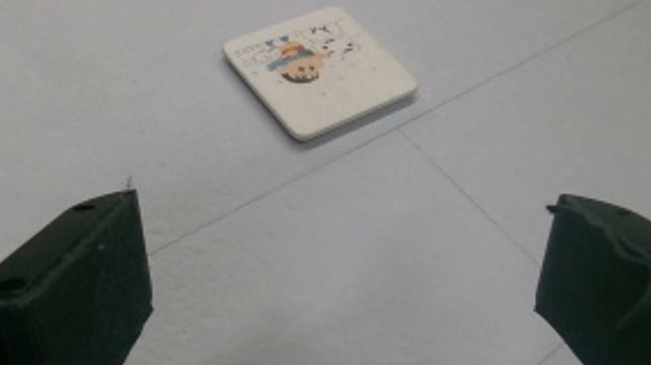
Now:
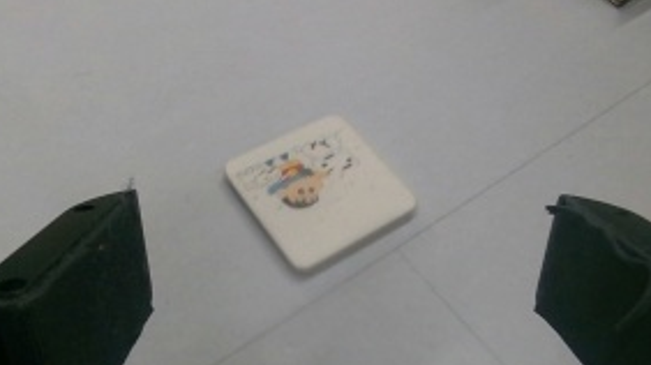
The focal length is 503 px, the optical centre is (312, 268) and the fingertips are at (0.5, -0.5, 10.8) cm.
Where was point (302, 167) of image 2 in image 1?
[302, 48]
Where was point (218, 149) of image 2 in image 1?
[216, 32]
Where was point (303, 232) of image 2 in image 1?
[303, 105]
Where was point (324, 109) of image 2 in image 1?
[324, 2]
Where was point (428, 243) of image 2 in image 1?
[429, 124]
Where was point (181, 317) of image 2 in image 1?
[176, 179]
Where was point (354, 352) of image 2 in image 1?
[355, 215]
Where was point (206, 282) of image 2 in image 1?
[203, 149]
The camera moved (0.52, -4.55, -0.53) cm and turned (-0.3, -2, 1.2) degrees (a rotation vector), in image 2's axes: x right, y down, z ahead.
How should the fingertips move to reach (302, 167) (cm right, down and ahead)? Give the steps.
Same point in image 1: (302, 48)
Lens distortion: small
Without the rotation = (302, 48) rotated by (0.3, 2, -1.2) degrees = (315, 45)
Shift in y = 45 - 167 = -122 px
Pixels from centre = 45 - 268 = -223 px
Depth = (focal length * move down - pixels from centre * move ahead) / shift = (503 * (-4.55) - (-223) * (-0.53)) / (-122) = (-2288.65 - 118.19) / (-122) = -2406.84 / (-122) = 19.7 cm
Right of the camera = (x - centre x) * depth / focal length = (302 - 312) * 19.7 / 503 = -0.4 cm
Down from the camera = (y - centre y) * depth / focal length = (167 - 268) * 19.7 / 503 = -4.0 cm
From the fingertips = (right, down, depth) - fingertips = (-0.4, -4.0, 19.7) - (0.5, -0.5, 10.8) = (-0.9, -3.5, 8.9) cm
Between the fingers? no
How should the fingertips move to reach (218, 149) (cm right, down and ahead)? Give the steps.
Same point in image 1: (216, 32)
Lens distortion: small
Without the rotation = (216, 32) rotated by (0.3, 2, -1.2) degrees = (229, 32)
Shift in y = 32 - 149 = -117 px
Pixels from centre = 32 - 268 = -236 px
Depth = (focal length * move down - pixels from centre * move ahead) / shift = (503 * (-4.55) - (-236) * (-0.53)) / (-117) = (-2288.65 - 125.08) / (-117) = -2413.73 / (-117) = 20.6 cm
Right of the camera = (x - centre x) * depth / focal length = (218 - 312) * 20.6 / 503 = -3.8 cm
Down from the camera = (y - centre y) * depth / focal length = (149 - 268) * 20.6 / 503 = -4.9 cm
From the fingertips = (right, down, depth) - fingertips = (-3.8, -4.9, 20.6) - (0.5, -0.5, 10.8) = (-4.3, -4.4, 9.8) cm
Between the fingers? no
